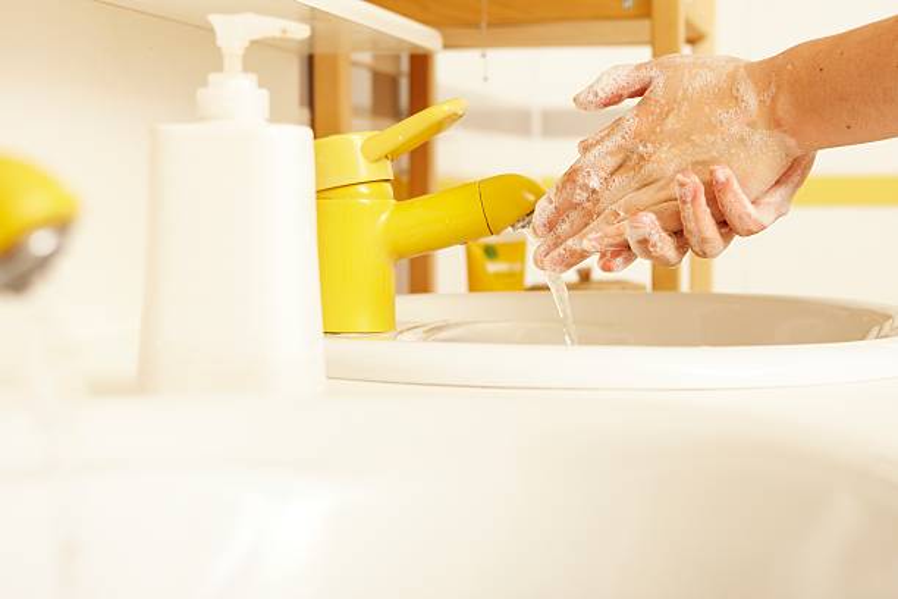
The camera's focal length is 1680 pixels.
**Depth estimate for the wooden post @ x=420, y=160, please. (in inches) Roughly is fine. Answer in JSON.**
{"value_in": 69}

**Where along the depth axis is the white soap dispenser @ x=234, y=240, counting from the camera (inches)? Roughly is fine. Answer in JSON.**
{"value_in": 32}

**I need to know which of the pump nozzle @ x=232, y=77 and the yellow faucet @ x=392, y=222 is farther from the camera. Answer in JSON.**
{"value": "yellow faucet"}

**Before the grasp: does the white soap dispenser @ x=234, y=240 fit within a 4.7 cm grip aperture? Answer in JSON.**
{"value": false}

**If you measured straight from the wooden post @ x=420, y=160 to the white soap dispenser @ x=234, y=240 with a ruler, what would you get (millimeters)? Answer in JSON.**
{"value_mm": 940}

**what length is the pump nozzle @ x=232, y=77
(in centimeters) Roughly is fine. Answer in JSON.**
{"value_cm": 5}

